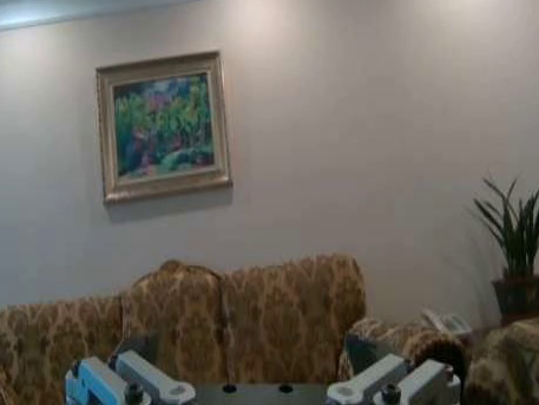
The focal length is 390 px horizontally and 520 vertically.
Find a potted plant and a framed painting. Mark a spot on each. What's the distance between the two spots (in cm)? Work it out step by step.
Potted plant: pixel (523, 246), depth: about 207.6 cm
Framed painting: pixel (164, 124), depth: about 237.5 cm
Gap across the image: about 207.2 cm
Depth gap = 237.5 - 207.6 = 29.9 cm
Straight-line distance = sqrt(gap across the image^2 + depth gap^2) = sqrt(207.2^2 + 29.9^2) = 209.3 cm
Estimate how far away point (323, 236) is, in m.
2.32
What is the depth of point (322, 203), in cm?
233.8
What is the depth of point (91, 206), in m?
2.32
